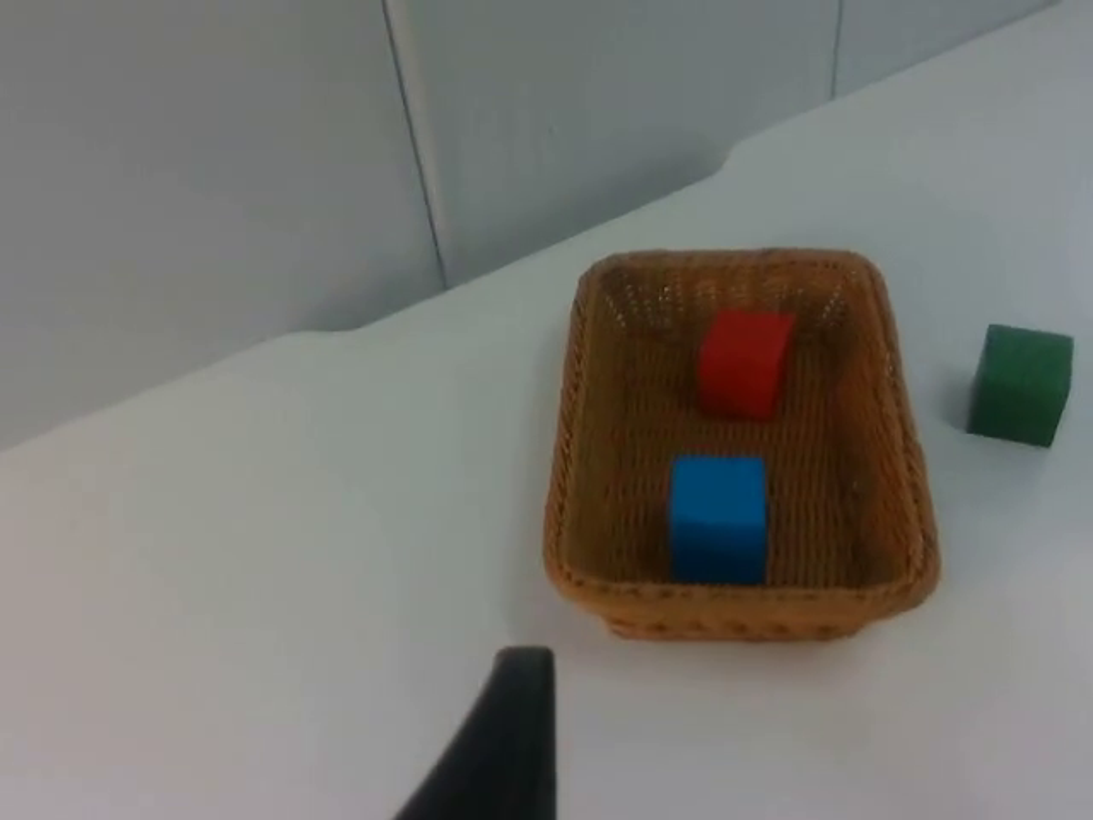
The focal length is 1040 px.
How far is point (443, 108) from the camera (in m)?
0.737
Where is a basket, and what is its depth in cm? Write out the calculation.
Pixel: (564, 496)
Edges: (555, 445), (919, 445)
Span in pixels = 919 − 555 = 364 px
True span ≈ 19.5 cm
Distance from the camera = focal length × true span ÷ span in pixels = 1040 × 19.5 ÷ 364 = 55.7 cm
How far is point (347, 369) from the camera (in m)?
0.745
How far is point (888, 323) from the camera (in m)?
0.633
